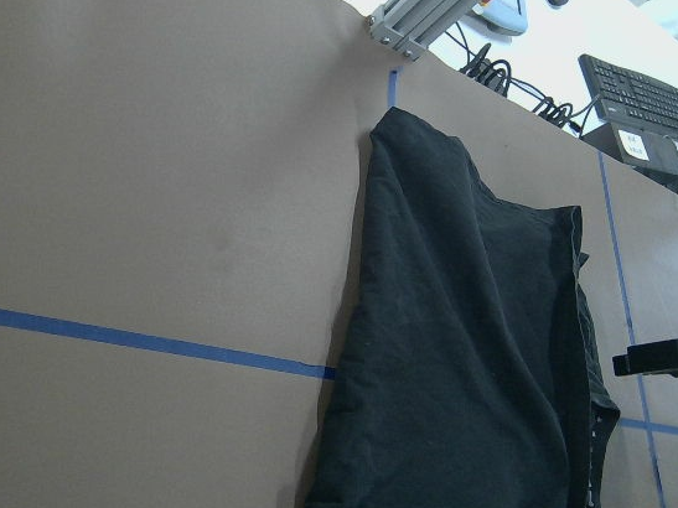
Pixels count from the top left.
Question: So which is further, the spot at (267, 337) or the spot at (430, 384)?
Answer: the spot at (430, 384)

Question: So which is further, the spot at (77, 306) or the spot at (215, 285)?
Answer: the spot at (215, 285)

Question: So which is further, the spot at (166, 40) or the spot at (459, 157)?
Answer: the spot at (459, 157)

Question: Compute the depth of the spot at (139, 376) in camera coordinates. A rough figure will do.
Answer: 377 mm

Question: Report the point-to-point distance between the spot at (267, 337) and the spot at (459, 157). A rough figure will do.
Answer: 279 mm

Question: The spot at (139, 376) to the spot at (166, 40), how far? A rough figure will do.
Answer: 279 mm

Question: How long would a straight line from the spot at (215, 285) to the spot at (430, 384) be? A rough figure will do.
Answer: 212 mm

